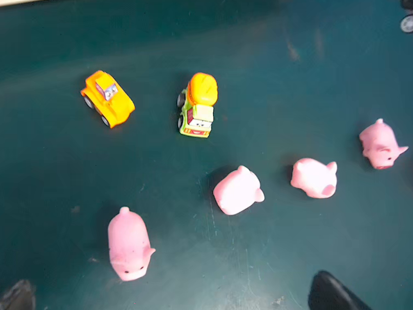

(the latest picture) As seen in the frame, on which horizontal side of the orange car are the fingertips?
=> right
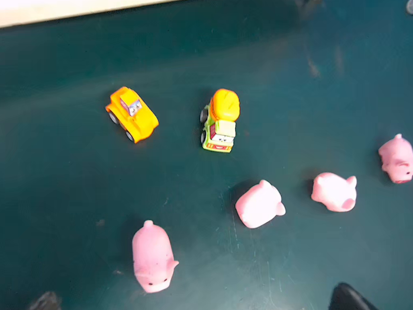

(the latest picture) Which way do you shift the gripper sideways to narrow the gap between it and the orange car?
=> left
